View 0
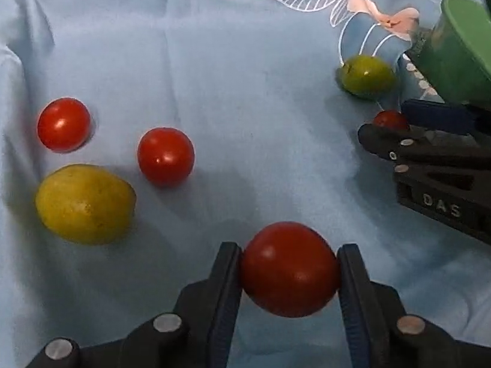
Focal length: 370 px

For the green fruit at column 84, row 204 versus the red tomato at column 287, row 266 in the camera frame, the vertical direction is up.
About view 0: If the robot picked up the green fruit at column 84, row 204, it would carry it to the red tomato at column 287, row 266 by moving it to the right in the frame.
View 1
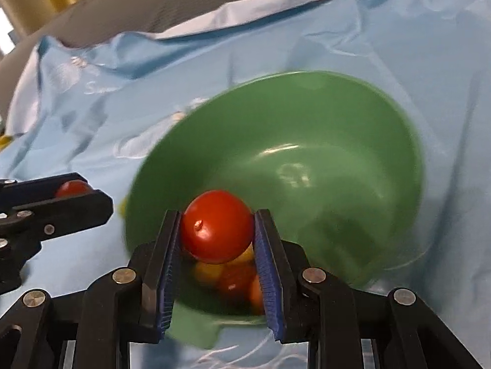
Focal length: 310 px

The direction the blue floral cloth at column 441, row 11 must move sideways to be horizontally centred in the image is left.
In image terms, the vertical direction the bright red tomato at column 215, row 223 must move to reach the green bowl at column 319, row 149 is up.
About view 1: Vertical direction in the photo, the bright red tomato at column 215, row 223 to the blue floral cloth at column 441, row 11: up.
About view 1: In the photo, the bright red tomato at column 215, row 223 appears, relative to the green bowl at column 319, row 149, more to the left.
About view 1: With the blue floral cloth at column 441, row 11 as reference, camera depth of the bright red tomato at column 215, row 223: closer.
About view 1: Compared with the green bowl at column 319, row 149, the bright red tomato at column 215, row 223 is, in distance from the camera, closer.
